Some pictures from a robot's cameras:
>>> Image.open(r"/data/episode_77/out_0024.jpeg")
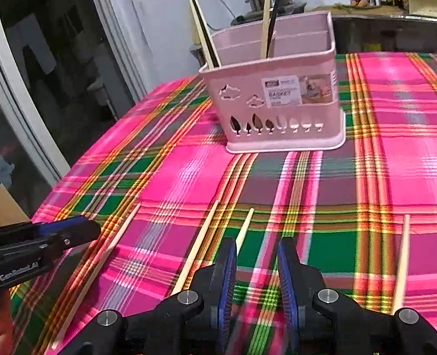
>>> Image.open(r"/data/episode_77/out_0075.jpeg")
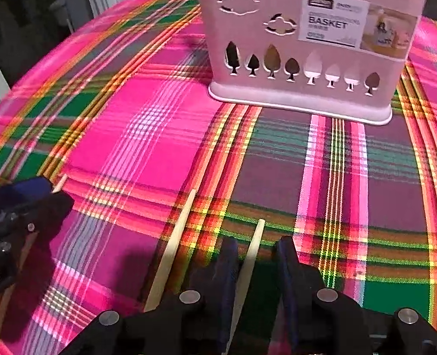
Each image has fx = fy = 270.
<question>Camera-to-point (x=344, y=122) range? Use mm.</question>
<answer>168 mm.</answer>
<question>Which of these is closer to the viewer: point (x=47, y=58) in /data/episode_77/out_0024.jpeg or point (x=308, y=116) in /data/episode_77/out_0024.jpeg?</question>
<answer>Point (x=308, y=116) in /data/episode_77/out_0024.jpeg.</answer>
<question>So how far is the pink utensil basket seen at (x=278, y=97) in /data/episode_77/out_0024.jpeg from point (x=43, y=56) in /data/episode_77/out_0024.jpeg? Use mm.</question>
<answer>2737 mm.</answer>
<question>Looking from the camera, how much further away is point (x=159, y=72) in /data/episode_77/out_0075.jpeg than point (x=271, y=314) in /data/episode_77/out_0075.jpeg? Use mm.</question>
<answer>131 mm.</answer>
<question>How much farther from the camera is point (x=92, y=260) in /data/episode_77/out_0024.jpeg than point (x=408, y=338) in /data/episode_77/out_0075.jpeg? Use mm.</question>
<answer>212 mm.</answer>
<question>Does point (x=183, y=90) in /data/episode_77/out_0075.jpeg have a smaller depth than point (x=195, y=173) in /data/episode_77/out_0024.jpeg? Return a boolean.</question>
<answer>True</answer>
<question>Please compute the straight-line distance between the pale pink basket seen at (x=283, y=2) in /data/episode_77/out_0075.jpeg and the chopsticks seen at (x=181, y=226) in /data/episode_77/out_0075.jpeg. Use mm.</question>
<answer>138 mm.</answer>
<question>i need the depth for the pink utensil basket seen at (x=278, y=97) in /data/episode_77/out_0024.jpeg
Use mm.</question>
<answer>259 mm.</answer>
